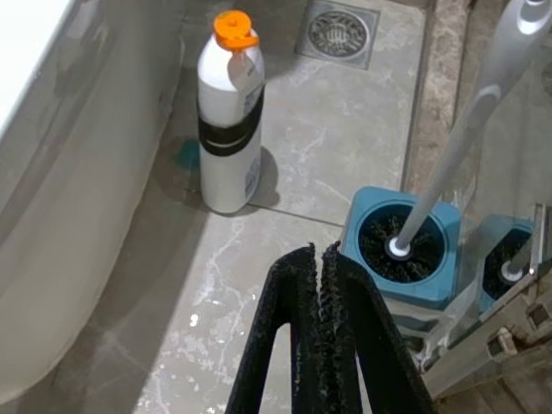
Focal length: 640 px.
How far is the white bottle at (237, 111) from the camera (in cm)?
56.8
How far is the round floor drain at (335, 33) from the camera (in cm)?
83.5
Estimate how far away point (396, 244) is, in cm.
55.1
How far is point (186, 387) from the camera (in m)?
0.66
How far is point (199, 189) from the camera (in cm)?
73.7
